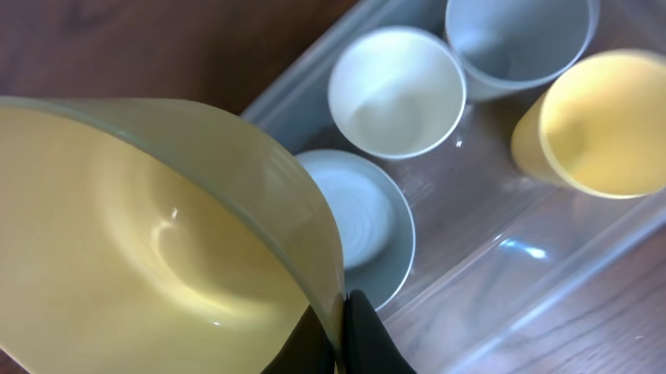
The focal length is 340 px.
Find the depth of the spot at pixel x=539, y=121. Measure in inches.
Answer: 7.2 inches.
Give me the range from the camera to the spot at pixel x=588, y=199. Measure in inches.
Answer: 10.1 inches.
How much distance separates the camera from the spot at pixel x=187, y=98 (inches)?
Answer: 12.1 inches.
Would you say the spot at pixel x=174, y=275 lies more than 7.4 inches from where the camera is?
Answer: No.
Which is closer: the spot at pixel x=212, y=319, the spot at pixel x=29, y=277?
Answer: The spot at pixel x=29, y=277.
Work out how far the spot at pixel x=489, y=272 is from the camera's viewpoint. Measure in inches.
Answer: 10.6 inches.
